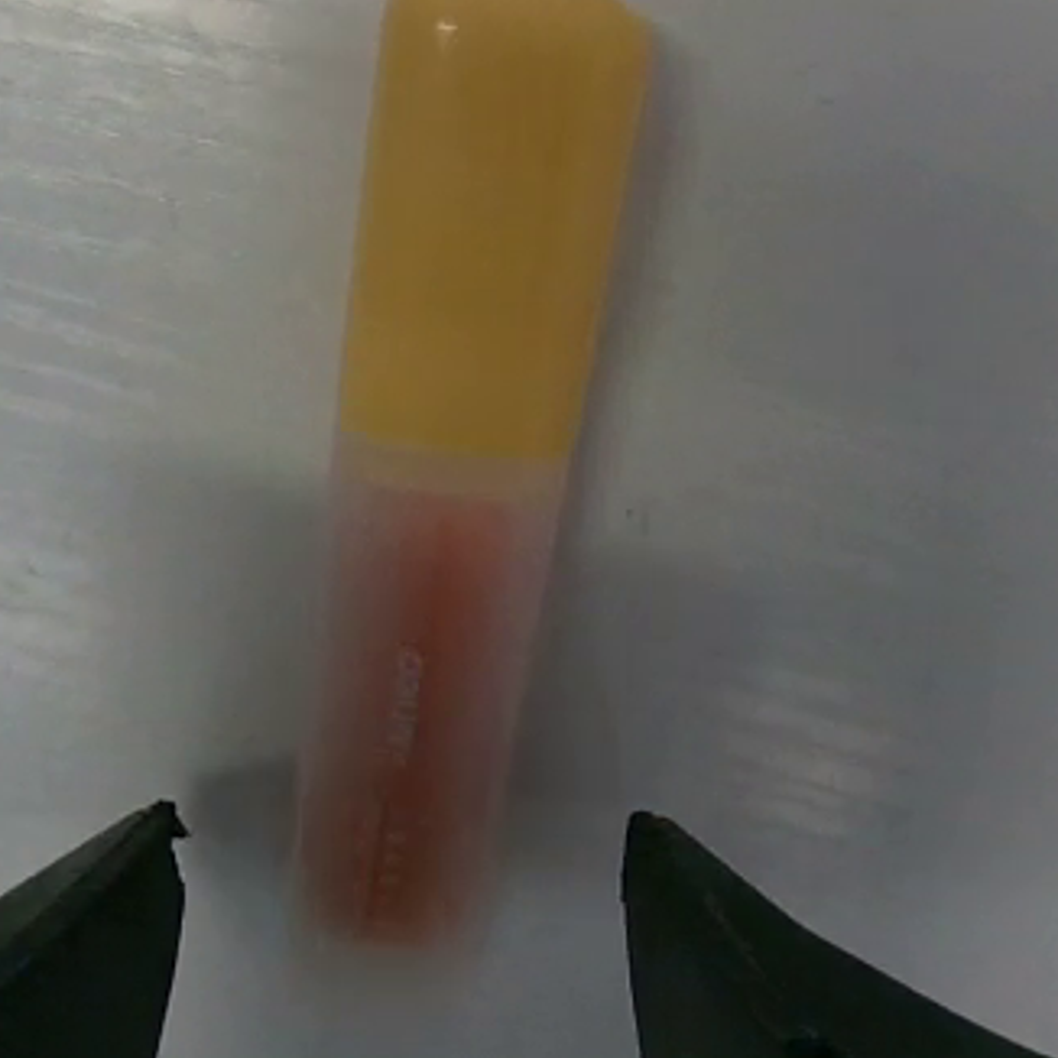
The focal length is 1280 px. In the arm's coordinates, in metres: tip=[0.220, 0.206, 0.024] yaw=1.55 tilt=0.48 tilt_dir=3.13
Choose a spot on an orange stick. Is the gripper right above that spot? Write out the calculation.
Orange stick: pixel (468, 400)
Spot straight below the gripper: (397, 845)
Offset right in the image ~ 0.008 m
Offset up in the image ~ 0.053 m
Image right, in the arm's axes = (cos(yaw), sin(yaw)) = (cos(1.55), sin(1.55)) = (0.021, 1.000)
Image up, in the arm's axes = (-sin(yaw), cos(yaw)) = (-1.000, 0.021)
Move = offset right * image right + offset up * image up = 0.008 * (0.021, 1.000) + 0.053 * (-1.000, 0.021) = (-0.053, 0.009) m
Goal = tip + move = (0.220, 0.206) + (-0.053, 0.009) = (0.167, 0.215) m
Distance to move = sqrt((-0.053)**2 + 0.009**2) = 0.054 m
Lined up (within 0.02 m)? 0.054 >= 0.02, so no
